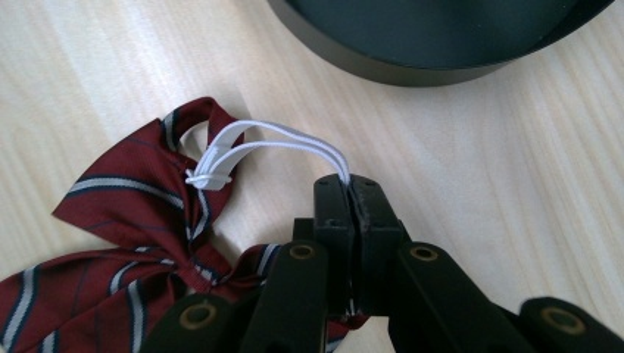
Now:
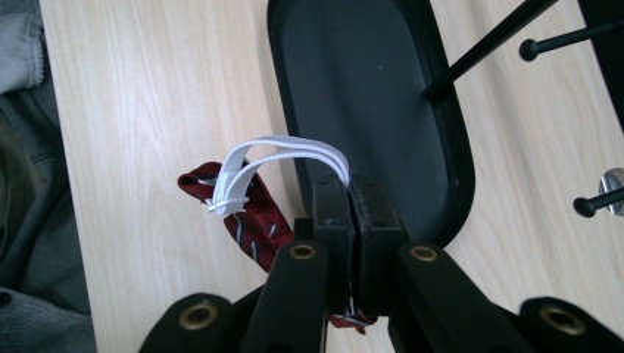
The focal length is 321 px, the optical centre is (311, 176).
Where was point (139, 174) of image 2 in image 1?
out of view
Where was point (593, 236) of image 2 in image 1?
out of view
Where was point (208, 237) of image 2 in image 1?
[94, 109]
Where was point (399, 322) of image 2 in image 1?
on the gripper
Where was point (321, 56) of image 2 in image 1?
out of view
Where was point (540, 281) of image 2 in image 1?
out of view
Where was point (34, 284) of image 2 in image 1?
out of view
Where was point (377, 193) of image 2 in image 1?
on the gripper
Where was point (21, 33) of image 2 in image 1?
out of view
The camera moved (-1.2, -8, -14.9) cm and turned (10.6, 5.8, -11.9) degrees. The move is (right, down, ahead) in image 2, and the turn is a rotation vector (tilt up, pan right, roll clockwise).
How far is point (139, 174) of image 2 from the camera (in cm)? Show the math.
Match in image 1: out of view, so can't triangulate
Estimated depth ≈ 28.5 cm
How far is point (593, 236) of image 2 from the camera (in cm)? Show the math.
Match in image 1: out of view, so can't triangulate
Estimated depth ≈ 31.7 cm
